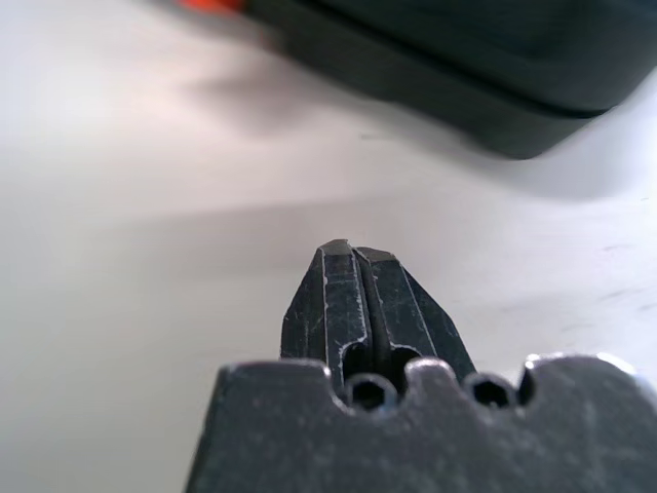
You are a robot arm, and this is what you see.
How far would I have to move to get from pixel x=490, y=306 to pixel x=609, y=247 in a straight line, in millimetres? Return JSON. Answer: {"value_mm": 47}
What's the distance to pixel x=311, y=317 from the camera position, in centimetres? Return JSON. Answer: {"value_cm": 6.9}
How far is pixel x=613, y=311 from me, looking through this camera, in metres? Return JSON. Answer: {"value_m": 0.123}
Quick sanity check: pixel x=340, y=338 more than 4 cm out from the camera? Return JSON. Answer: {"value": true}
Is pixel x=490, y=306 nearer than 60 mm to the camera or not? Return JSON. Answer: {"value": false}
